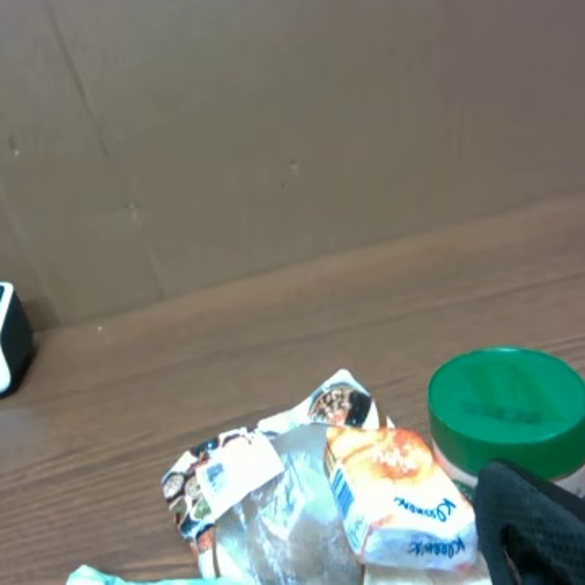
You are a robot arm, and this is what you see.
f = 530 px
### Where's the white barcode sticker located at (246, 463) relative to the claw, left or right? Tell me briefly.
Easy: right.

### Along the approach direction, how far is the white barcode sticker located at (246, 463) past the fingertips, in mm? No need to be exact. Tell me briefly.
About 168 millimeters, forward only.

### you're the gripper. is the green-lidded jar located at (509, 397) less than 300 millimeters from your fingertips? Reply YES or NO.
YES

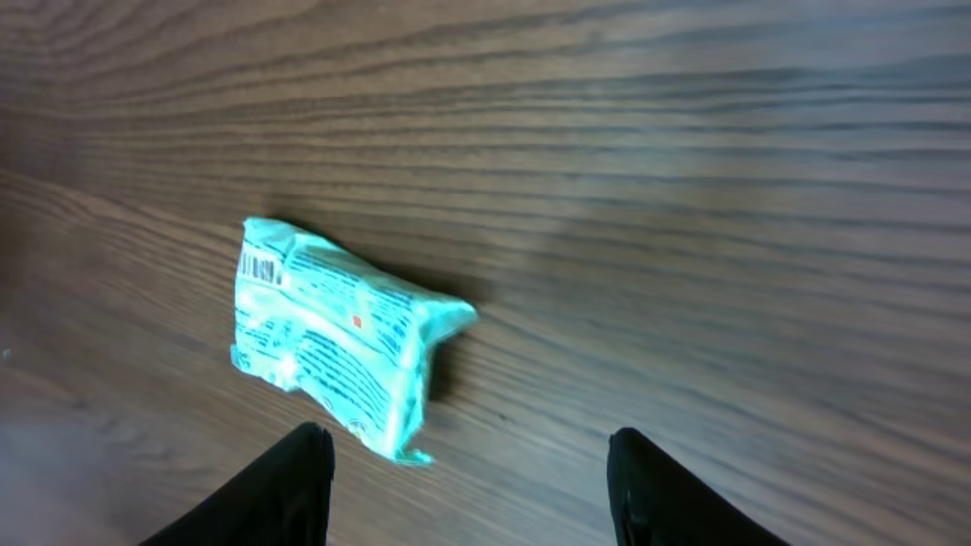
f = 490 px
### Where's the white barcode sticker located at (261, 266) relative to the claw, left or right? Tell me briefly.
Easy: left.

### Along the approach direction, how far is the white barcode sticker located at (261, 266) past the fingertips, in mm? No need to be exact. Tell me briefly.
About 119 millimeters, forward only.

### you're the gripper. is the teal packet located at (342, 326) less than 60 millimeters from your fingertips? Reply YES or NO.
NO

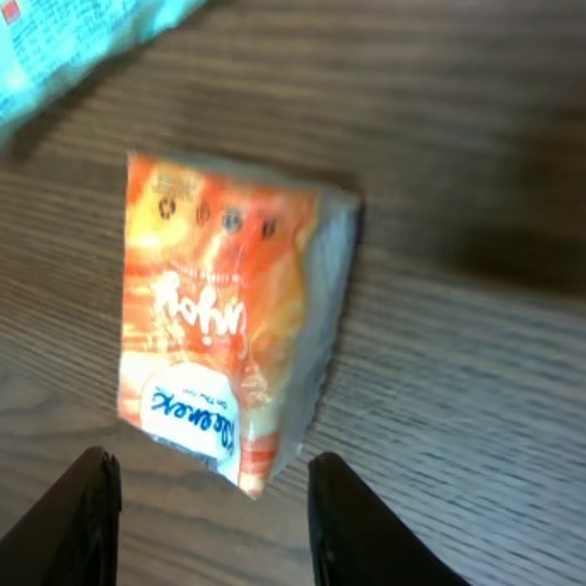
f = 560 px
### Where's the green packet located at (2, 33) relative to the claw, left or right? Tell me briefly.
Easy: left.

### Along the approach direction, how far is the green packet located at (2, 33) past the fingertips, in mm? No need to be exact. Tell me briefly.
About 86 millimeters, forward only.

